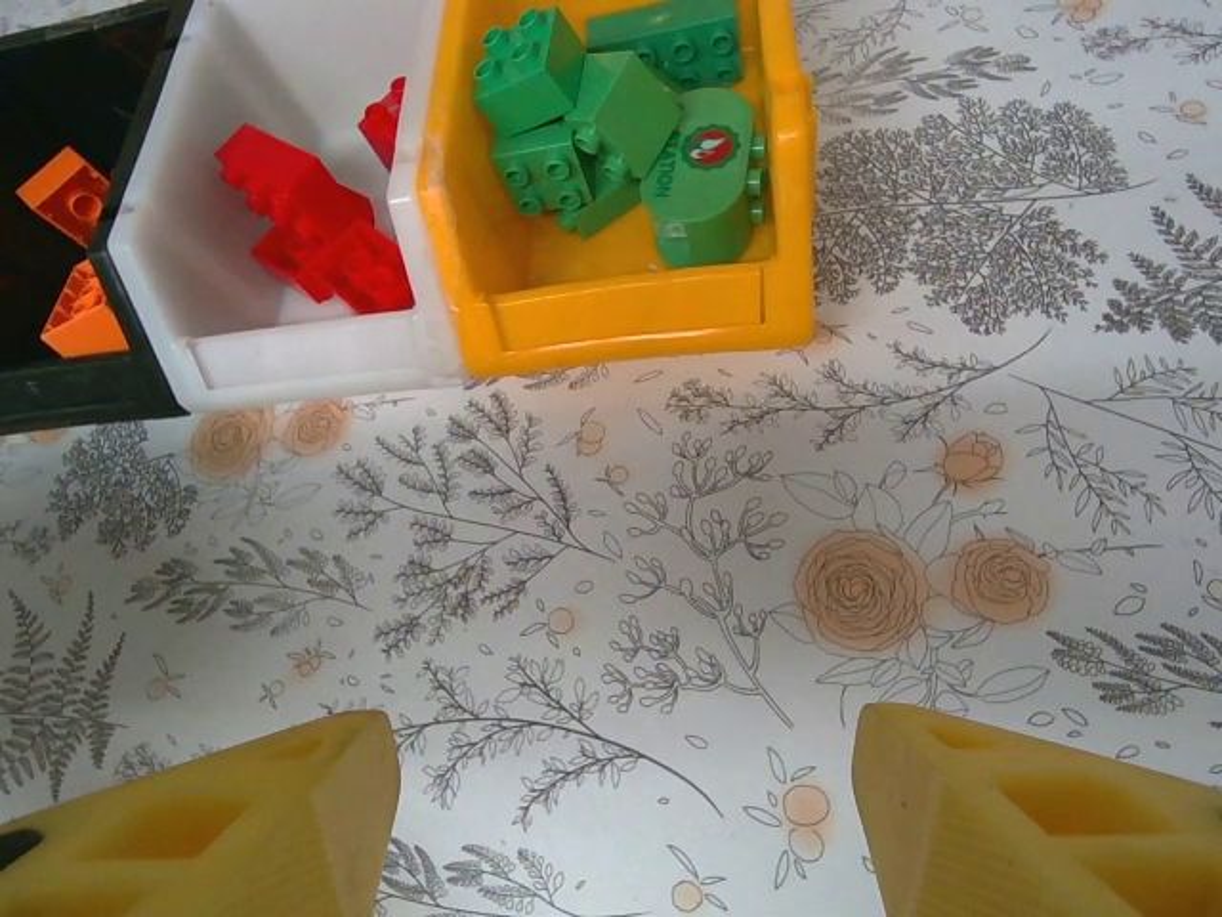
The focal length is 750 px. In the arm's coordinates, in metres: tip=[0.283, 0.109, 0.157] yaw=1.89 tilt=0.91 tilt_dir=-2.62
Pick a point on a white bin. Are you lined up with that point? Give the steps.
White bin: pixel (289, 362)
Where the gripper would land if lowered straight down: (744, 782)
Gap right in the image: about -0.150 m
Gap up in the image: about 0.143 m
Image right, in the arm's axes = (cos(yaw), sin(yaw)) = (cos(1.89), sin(1.89)) = (-0.314, 0.949)
Image up, in the arm's axes = (-sin(yaw), cos(yaw)) = (-0.949, -0.314)
Move = gap right * image right + gap up * image up = -0.150 * (-0.314, 0.949) + 0.143 * (-0.949, -0.314) = (-0.089, -0.187) m
New position = tip + move = (0.283, 0.109) + (-0.089, -0.187) = (0.194, -0.078) m
Distance to move = sqrt((-0.089)^2 + (-0.187)^2) = 0.207 m
Lined up (within 0.02 m)? 0.207 >= 0.02, so no
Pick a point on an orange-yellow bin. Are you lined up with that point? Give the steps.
Orange-yellow bin: pixel (611, 316)
Where the gripper would land if lowered straight down: (744, 782)
Gap right in the image: about -0.027 m
Gap up in the image: about 0.141 m
Image right, in the arm's axes = (cos(yaw), sin(yaw)) = (cos(1.89), sin(1.89)) = (-0.314, 0.949)
Image up, in the arm's axes = (-sin(yaw), cos(yaw)) = (-0.949, -0.314)
Move = gap right * image right + gap up * image up = -0.027 * (-0.314, 0.949) + 0.141 * (-0.949, -0.314) = (-0.125, -0.070) m
New position = tip + move = (0.283, 0.109) + (-0.125, -0.070) = (0.158, 0.039) m
Distance to move = sqrt((-0.125)^2 + (-0.070)^2) = 0.143 m
Lined up (within 0.02 m)? 0.143 >= 0.02, so no
